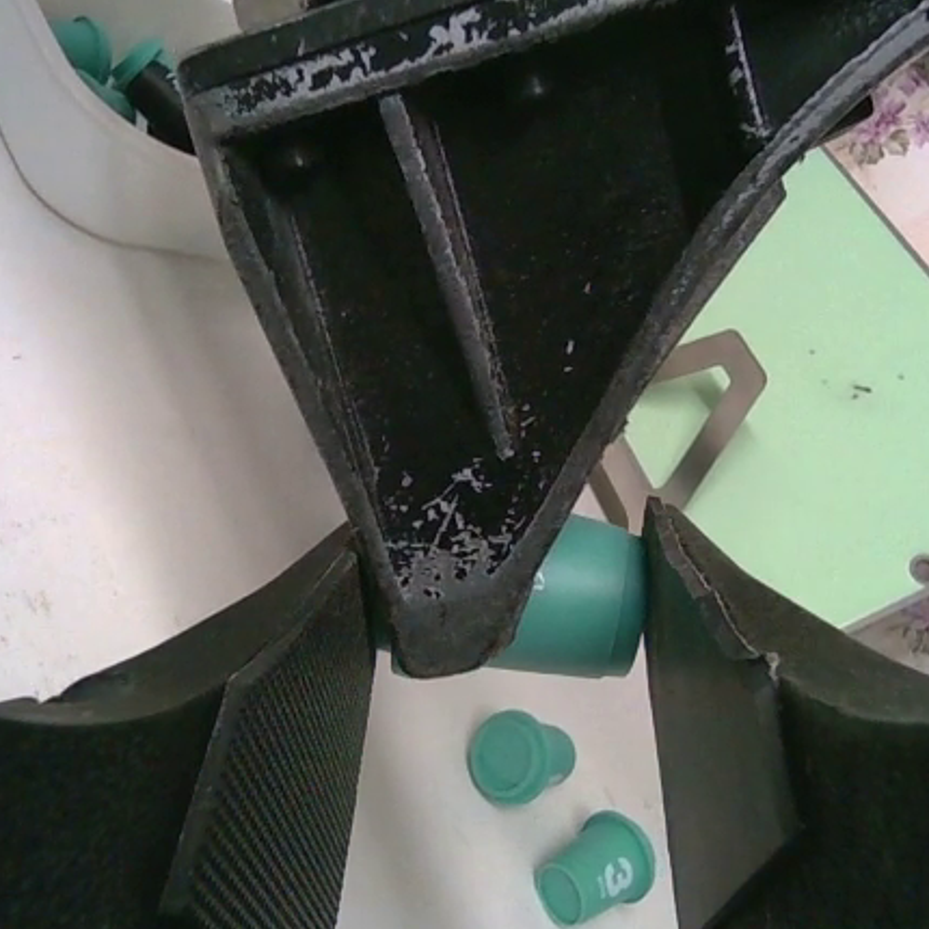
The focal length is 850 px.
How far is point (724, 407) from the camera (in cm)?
50.4
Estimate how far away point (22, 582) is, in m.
0.265
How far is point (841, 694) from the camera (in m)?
0.067
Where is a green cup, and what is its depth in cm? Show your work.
Location: (603, 871)
Endpoints: (568, 846), (625, 902)
Apparent size = √((625 - 568)² + (902 - 846)²) = 80 px
Real size ≈ 3.2 cm
Distance from the camera = focal length · real size / apparent size = 850 · 3.2 / 80 = 34.0 cm
